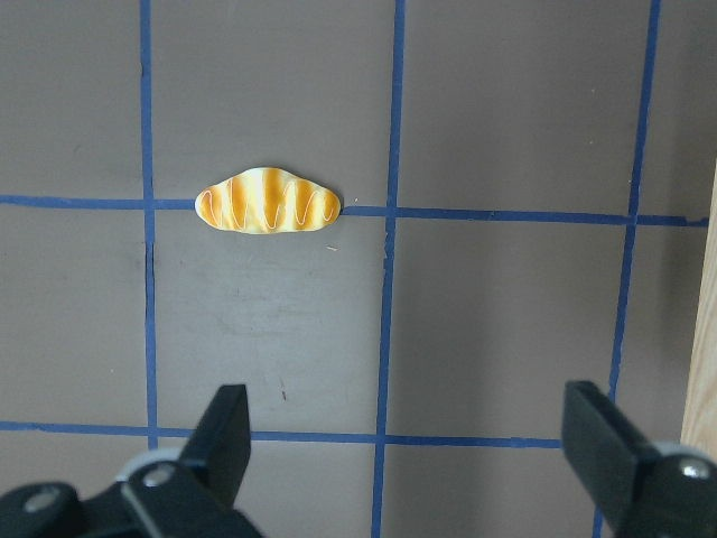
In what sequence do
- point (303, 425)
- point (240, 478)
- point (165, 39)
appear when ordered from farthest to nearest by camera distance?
point (303, 425) → point (165, 39) → point (240, 478)

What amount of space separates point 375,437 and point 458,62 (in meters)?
0.380

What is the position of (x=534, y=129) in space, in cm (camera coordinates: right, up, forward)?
(15.9, 13.1, 49.8)

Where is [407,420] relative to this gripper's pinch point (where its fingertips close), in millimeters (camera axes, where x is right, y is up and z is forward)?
(29, -120, 382)

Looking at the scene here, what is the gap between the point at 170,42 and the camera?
1.599 feet

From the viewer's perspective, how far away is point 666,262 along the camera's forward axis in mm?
517

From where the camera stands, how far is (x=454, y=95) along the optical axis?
1.621 feet

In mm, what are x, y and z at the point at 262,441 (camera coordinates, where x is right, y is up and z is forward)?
(-109, -181, 545)

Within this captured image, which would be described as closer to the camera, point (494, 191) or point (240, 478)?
point (240, 478)

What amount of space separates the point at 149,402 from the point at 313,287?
0.209m

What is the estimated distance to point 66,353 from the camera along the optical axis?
531 millimetres

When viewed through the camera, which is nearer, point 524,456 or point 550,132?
point 550,132

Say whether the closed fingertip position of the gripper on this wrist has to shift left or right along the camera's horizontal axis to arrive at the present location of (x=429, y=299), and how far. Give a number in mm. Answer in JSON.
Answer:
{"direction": "right", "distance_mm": 50}

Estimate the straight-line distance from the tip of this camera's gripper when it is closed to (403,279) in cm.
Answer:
36.3

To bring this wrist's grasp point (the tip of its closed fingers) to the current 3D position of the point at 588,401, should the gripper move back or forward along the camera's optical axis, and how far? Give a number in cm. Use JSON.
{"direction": "back", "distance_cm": 3.0}

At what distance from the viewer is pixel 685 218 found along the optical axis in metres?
0.510

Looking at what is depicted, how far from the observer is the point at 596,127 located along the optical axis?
49.8cm

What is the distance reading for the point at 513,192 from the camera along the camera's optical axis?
50.7cm

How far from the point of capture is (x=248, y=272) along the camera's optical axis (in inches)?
20.43

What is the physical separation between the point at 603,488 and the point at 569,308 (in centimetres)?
43.1

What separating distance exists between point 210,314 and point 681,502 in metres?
0.484

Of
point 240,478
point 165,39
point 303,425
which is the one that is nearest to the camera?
point 240,478

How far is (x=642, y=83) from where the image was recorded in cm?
49.2

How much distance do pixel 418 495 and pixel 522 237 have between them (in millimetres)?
291

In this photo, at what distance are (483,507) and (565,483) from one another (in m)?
0.090

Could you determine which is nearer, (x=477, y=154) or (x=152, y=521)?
(x=152, y=521)

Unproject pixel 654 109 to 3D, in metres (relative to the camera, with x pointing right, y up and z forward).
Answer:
(0.272, 0.149, 0.495)
